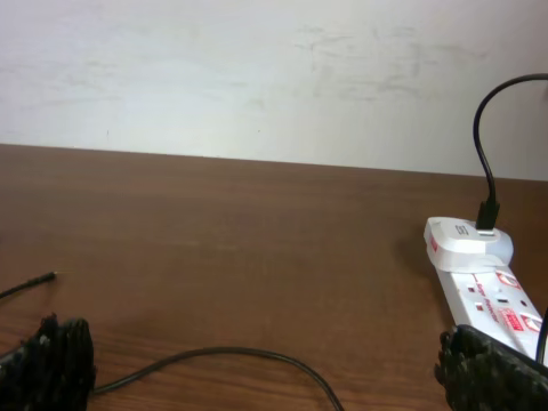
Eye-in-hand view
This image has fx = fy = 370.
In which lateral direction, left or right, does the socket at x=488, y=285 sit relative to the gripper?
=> Right for the socket at x=488, y=285.
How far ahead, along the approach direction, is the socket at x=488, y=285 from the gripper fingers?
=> About 19.9 centimeters.
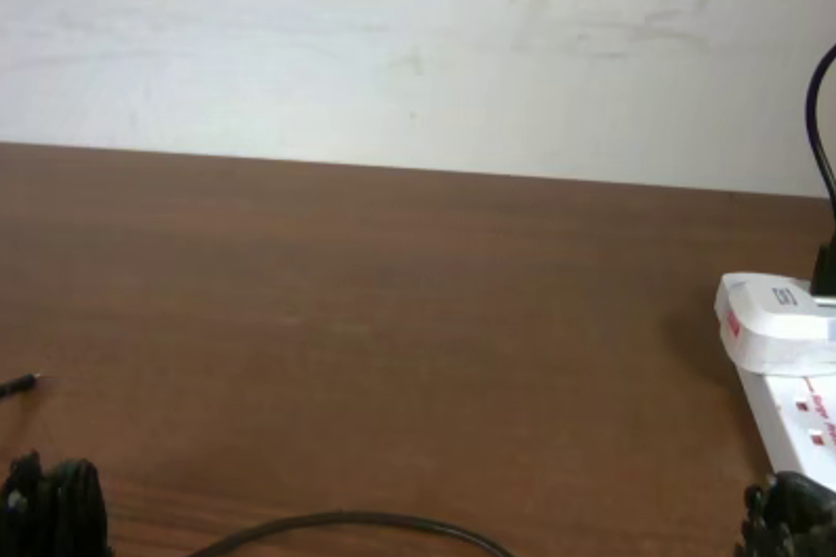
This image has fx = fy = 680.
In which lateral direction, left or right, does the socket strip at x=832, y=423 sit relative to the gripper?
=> Right for the socket strip at x=832, y=423.
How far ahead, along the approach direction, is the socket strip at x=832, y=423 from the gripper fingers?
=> About 18.5 centimeters.
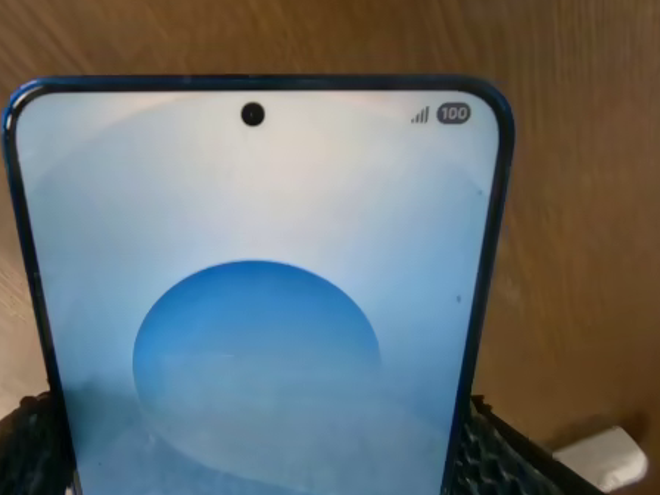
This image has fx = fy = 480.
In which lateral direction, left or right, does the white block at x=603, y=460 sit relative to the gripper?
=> Right for the white block at x=603, y=460.
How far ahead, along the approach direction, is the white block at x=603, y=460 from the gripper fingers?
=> About 21.9 centimeters.
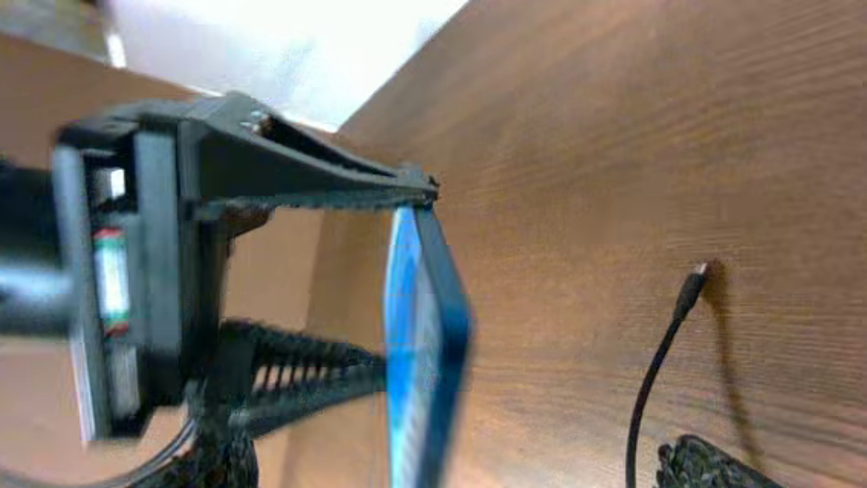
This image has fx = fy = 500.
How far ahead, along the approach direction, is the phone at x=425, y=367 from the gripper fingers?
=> About 2.0 centimeters.
